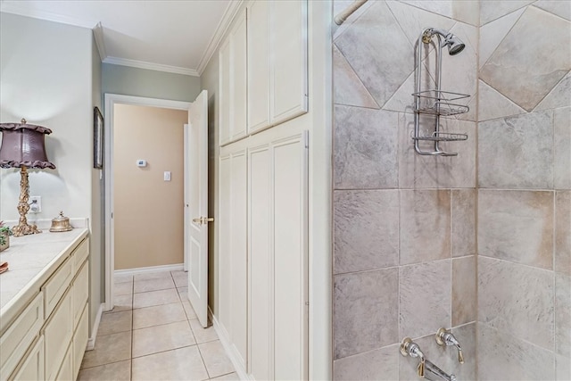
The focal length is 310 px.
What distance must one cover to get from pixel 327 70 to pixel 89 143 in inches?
82.5

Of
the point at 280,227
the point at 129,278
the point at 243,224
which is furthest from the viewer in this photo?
the point at 129,278

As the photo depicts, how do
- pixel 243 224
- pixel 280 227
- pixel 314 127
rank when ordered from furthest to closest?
1. pixel 243 224
2. pixel 280 227
3. pixel 314 127

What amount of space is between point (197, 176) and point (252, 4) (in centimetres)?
159

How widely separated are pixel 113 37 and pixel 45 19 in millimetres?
490

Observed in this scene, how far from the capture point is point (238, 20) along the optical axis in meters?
2.10

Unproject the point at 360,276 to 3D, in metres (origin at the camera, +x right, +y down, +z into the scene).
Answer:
(0.30, 0.34, 1.23)

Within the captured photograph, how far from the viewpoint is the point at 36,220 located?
225 cm

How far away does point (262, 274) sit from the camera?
1702 mm

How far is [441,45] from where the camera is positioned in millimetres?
1331

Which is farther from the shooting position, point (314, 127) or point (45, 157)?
point (45, 157)

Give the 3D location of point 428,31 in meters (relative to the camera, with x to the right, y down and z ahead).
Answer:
(0.60, -0.66, 1.29)

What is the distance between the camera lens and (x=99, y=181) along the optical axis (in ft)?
9.51

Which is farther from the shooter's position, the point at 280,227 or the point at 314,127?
the point at 280,227

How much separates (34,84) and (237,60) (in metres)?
1.52

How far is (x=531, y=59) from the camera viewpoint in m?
1.31

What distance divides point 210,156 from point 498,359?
2535 millimetres

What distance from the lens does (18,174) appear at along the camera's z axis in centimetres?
222

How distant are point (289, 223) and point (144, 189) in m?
3.51

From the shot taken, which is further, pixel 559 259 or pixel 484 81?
pixel 484 81

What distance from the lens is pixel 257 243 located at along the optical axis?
1.77 m

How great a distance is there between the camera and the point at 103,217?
3.06 m

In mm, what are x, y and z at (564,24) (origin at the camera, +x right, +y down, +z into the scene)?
(1087, -647, 1204)
